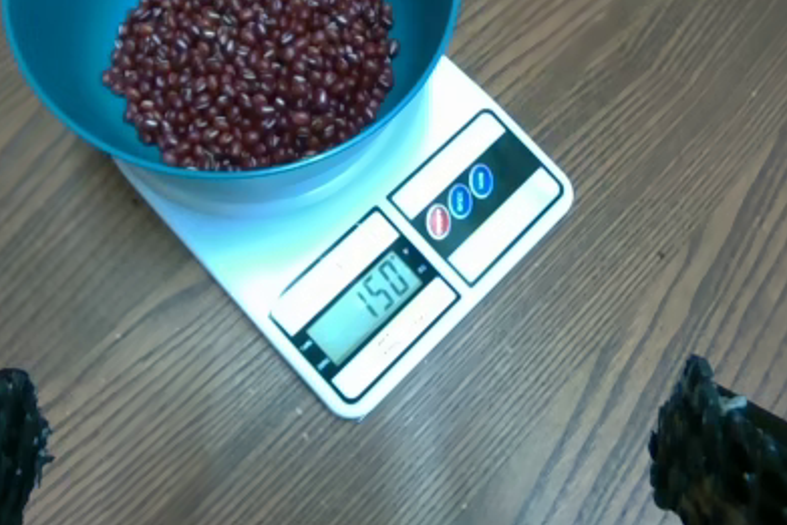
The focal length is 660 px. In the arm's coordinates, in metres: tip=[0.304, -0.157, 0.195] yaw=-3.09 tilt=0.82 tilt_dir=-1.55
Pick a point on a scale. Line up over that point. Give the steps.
Scale: pixel (506, 240)
Going straight down, the gripper lands at: (342, 420)
Gap right in the picture ≈ 0.074 m
Gap up in the picture ≈ 0.079 m
Picture right, in the arm's axes = (cos(yaw), sin(yaw)) = (cos(-3.09), sin(-3.09)) = (-0.999, -0.052)
Picture up, in the arm's axes = (-sin(yaw), cos(yaw)) = (0.052, -0.999)
Move = gap right * picture right + gap up * picture up = 0.074 * (-0.999, -0.052) + 0.079 * (0.052, -0.999) = (-0.070, -0.083) m
Goal = tip + move = (0.304, -0.157) + (-0.070, -0.083) = (0.234, -0.240) m
Distance to move = sqrt((-0.070)^2 + (-0.083)^2) = 0.109 m
Lined up before moving (within 0.02 m)? 0.109 >= 0.02, so no
